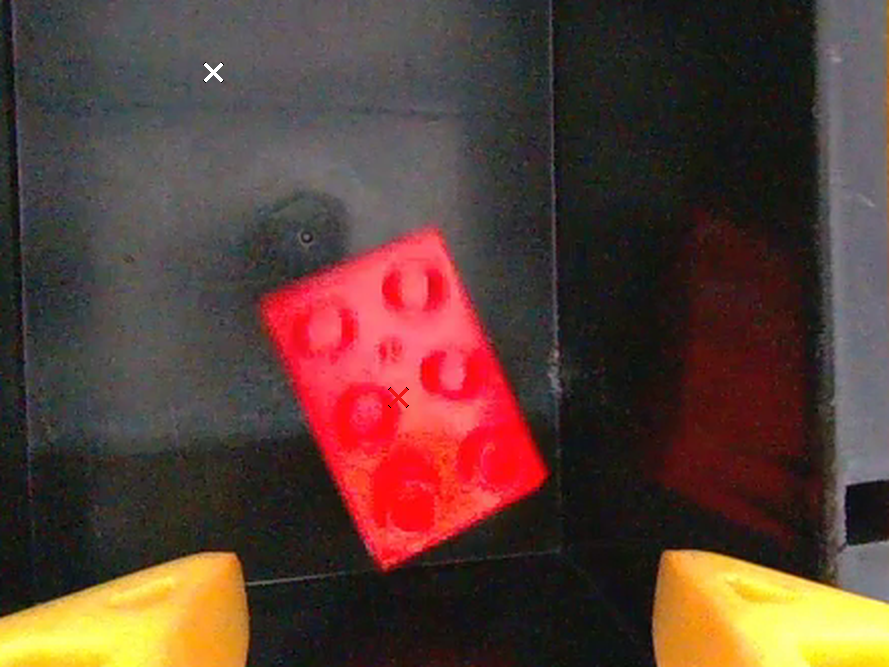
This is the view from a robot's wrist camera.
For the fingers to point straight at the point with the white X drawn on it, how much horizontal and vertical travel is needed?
0.042 m to the left, 0.046 m up
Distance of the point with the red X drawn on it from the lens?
0.131 m
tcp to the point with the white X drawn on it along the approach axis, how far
0.077 m
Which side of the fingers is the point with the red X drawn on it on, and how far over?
0.008 m to the left
